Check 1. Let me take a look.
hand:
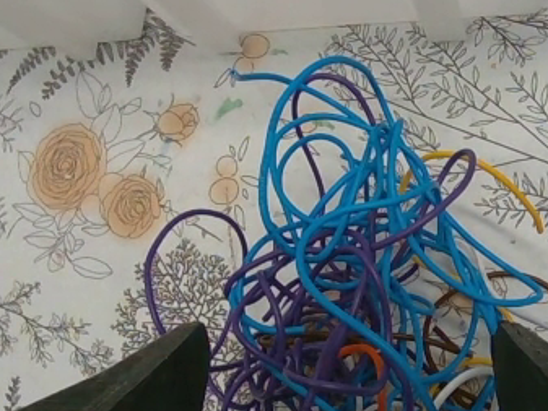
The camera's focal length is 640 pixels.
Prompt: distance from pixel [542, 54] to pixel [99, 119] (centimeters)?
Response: Approximately 18.4 cm

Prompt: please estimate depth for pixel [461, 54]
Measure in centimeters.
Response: Approximately 23.0 cm

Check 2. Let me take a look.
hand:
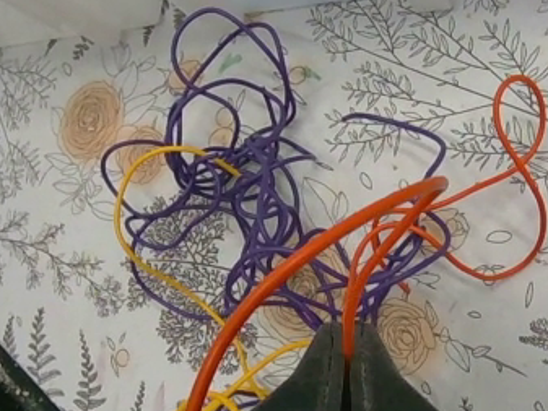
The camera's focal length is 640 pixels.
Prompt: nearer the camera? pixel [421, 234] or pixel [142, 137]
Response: Pixel [421, 234]

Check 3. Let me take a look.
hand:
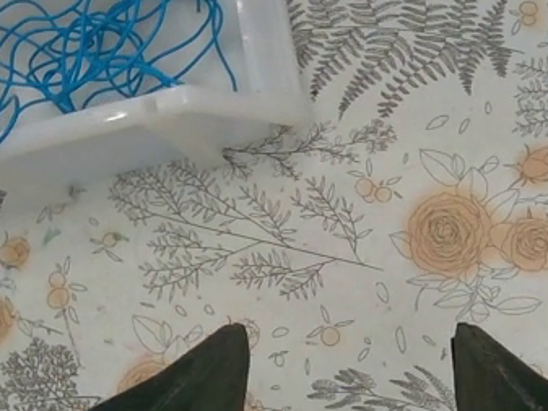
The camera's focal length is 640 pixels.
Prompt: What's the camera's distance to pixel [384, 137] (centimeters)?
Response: Approximately 32.7 cm

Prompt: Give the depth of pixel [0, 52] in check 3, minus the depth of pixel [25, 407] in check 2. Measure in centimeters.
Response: 6.3 cm

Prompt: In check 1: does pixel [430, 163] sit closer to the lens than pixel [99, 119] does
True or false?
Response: True

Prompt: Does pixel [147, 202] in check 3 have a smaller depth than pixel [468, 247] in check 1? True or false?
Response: False

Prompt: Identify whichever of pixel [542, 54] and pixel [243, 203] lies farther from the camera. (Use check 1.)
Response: Pixel [243, 203]

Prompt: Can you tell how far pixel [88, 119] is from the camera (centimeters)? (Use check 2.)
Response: Approximately 32.3 cm

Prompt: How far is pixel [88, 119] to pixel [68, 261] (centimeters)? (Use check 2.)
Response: Approximately 6.9 cm

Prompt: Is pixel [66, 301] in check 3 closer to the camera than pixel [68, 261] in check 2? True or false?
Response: False

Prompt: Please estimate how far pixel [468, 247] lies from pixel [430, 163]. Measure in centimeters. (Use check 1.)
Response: Approximately 3.4 cm

